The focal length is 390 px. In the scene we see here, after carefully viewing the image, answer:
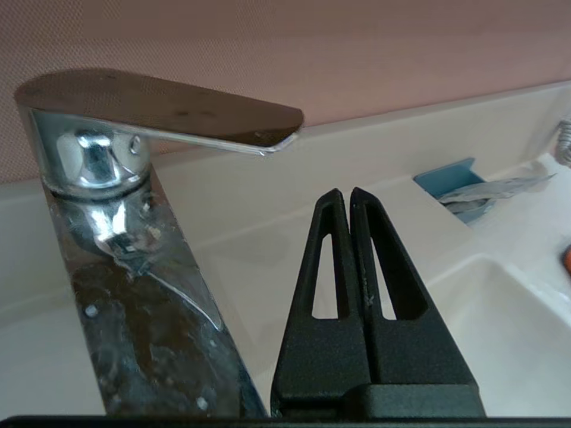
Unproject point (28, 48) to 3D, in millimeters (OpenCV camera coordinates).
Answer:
(-152, -99, 240)

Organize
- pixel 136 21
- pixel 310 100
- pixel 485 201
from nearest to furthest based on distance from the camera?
1. pixel 136 21
2. pixel 310 100
3. pixel 485 201

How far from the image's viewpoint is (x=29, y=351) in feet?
0.879

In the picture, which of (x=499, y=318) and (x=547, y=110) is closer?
(x=499, y=318)

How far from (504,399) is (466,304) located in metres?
0.090

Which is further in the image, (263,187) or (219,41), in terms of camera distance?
(263,187)

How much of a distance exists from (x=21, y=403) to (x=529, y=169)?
69.0cm

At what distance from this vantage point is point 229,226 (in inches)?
14.46

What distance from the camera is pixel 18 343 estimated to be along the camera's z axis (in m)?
0.271

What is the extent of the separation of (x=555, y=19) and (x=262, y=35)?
36.9 centimetres

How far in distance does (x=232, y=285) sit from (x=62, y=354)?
126mm

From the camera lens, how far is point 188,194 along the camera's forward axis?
33.7 cm

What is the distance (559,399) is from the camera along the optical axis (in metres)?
0.311

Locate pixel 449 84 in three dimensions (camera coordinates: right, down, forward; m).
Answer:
(0.181, -0.143, 0.413)

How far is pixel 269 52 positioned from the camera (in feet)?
0.997

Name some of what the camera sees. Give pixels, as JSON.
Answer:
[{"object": "faucet", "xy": [109, 178]}]

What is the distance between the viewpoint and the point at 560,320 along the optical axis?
12.38 inches

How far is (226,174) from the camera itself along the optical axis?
0.338 m
